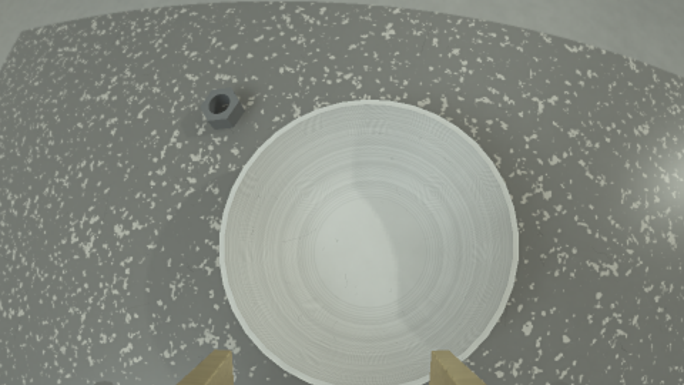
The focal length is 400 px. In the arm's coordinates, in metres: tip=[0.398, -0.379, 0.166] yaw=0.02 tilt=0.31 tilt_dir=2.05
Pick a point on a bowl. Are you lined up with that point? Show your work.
Bowl: at (368, 245)
Going straight down, the gripper lands at: (355, 355)
Offset right in the image ≈ 0.006 m
Offset up in the image ≈ 0.061 m
Image right, in the arm's axes = (cos(yaw), sin(yaw)) = (cos(0.02), sin(0.02)) = (1.000, 0.020)
Image up, in the arm's axes = (-sin(yaw), cos(yaw)) = (-0.020, 1.000)
Move = offset right * image right + offset up * image up = 0.006 * (1.000, 0.020) + 0.061 * (-0.020, 1.000) = (0.005, 0.061) m
Target = tip + move = (0.398, -0.379) + (0.005, 0.061) = (0.403, -0.318) m
Distance to move = sqrt(0.005^2 + 0.061^2) = 0.061 m
Lined up (within 0.02 m)? 0.061 >= 0.02, so no
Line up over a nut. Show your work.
Nut: at (217, 103)
Going straight down, the gripper lands at: (355, 355)
Offset right in the image ≈ -0.098 m
Offset up in the image ≈ 0.167 m
Image right, in the arm's axes = (cos(yaw), sin(yaw)) = (cos(0.02), sin(0.02)) = (1.000, 0.020)
Image up, in the arm's axes = (-sin(yaw), cos(yaw)) = (-0.020, 1.000)
Move = offset right * image right + offset up * image up = -0.098 * (1.000, 0.020) + 0.167 * (-0.020, 1.000) = (-0.101, 0.165) m
Target = tip + move = (0.398, -0.379) + (-0.101, 0.165) = (0.297, -0.214) m
Distance to move = sqrt((-0.101)^2 + 0.165^2) = 0.193 m
Lined up before the move (within 0.02 m)? 0.193 >= 0.02, so no
